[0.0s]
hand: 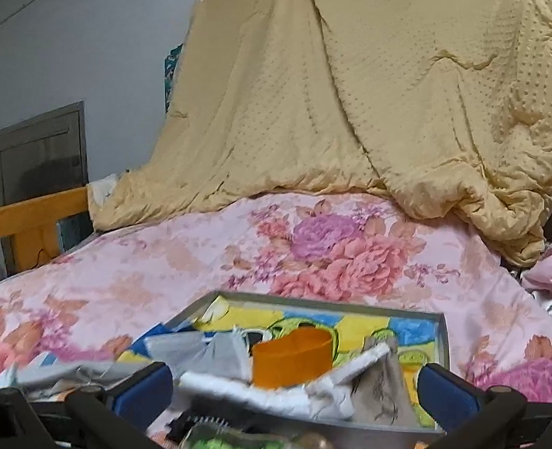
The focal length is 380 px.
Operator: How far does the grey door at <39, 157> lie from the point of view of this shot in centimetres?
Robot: 170.7 centimeters
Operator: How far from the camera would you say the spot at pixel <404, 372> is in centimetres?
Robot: 39.4 centimeters
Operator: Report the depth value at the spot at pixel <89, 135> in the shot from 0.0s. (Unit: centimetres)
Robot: 155.9 centimeters
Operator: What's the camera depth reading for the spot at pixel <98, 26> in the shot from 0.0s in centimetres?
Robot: 144.5 centimeters
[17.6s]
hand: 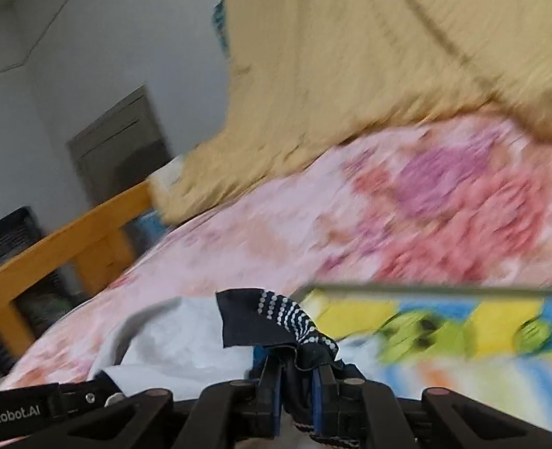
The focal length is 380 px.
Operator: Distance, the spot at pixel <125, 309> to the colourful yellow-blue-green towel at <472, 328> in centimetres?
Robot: 38.8 centimeters
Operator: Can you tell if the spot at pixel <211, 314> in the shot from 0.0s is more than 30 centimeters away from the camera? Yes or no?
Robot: yes
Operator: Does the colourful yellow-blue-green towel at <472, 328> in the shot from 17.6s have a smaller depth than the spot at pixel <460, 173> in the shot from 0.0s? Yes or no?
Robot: yes
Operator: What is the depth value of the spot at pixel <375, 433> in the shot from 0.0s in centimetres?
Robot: 26.6 centimeters
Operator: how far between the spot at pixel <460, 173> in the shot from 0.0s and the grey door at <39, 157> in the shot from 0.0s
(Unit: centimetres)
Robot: 190.9 centimeters
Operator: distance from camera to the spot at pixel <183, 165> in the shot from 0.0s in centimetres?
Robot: 106.2 centimeters
